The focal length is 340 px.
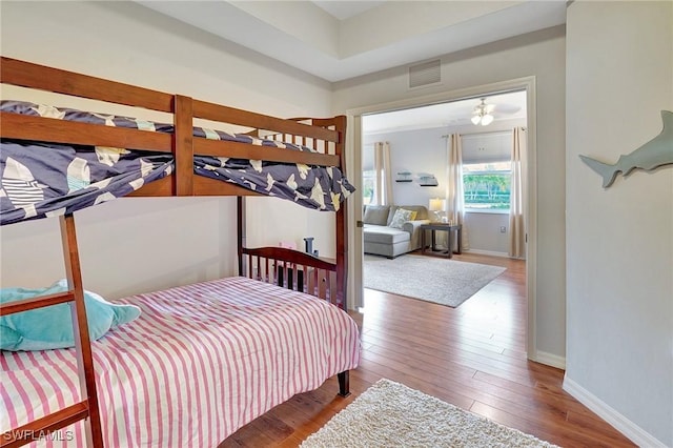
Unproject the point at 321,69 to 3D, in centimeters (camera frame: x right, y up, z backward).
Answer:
(-15, 149, -329)

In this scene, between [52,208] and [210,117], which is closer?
[52,208]

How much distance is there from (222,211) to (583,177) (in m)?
2.52

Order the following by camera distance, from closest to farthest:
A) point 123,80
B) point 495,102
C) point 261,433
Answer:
point 261,433 → point 123,80 → point 495,102

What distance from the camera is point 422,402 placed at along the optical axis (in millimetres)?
2012

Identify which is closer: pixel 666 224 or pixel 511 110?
pixel 666 224

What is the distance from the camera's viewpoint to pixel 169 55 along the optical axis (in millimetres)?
2357

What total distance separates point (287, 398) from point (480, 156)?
6.06 m

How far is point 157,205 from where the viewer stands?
234 centimetres

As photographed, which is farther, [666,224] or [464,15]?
[464,15]

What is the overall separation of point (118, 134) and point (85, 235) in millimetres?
1158

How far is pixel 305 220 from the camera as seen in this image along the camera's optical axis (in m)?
3.45

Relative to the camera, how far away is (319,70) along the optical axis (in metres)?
3.31

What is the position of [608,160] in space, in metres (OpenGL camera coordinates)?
(1.51, 0.35, -1.88)

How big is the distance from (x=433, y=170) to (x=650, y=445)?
5826 mm

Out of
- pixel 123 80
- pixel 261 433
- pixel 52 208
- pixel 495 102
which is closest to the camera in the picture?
pixel 52 208

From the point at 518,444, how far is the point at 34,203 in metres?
2.23

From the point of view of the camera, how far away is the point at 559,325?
2461mm

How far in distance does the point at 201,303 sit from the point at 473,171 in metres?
6.07

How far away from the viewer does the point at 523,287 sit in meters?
4.34

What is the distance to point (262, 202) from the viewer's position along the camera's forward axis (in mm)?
3049

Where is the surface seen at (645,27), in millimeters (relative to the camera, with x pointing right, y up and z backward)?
(1531, 973, -1684)

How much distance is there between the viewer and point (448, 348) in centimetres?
275
